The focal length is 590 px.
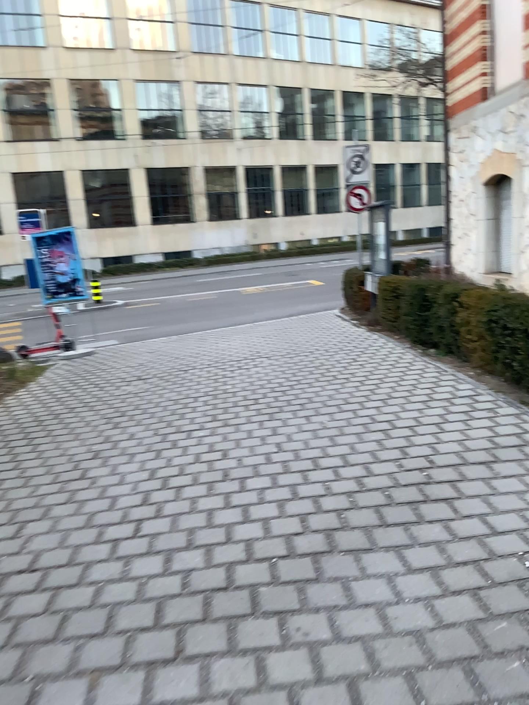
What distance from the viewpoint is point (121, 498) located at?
11.8 ft

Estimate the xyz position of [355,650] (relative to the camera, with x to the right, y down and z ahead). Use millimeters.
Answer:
(333, 1104, 2121)

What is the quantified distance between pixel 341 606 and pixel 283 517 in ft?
2.66

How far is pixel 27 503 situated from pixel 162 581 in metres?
1.45

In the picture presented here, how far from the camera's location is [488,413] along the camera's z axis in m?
4.55

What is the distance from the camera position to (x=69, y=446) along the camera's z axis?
15.6 feet

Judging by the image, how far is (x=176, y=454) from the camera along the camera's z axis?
4.30 m

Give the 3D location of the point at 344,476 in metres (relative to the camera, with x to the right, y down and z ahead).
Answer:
(0.50, 0.81, 3.62)

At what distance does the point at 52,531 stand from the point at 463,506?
2.24 meters

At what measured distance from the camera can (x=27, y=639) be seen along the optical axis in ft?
7.71

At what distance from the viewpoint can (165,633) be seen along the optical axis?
7.54 feet

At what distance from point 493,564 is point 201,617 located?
1.29m

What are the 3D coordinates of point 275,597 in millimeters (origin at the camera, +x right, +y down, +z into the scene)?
(52, 1065, 2471)

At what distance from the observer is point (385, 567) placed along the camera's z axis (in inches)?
104

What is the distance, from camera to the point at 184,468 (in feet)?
13.2

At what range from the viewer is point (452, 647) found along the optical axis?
6.88ft

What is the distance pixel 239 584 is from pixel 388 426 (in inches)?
85.2
